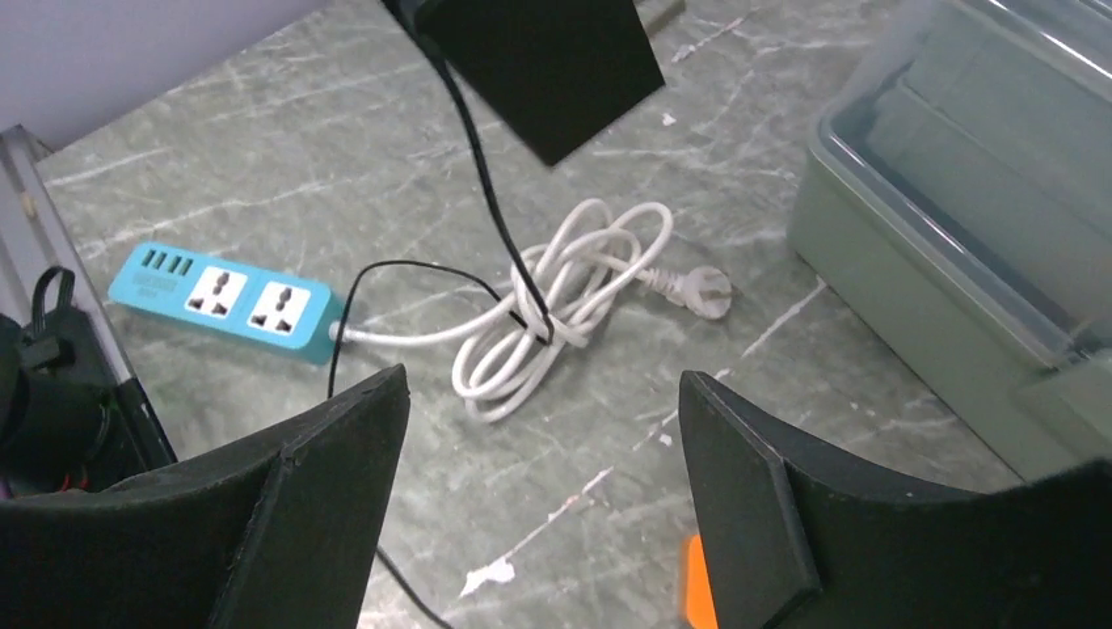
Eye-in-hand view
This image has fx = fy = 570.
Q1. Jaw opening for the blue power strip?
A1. It's about 5.0 cm across.

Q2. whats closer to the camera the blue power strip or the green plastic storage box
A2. The green plastic storage box is in front.

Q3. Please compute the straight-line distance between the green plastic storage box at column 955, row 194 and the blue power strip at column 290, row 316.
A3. I get 39.0 cm.

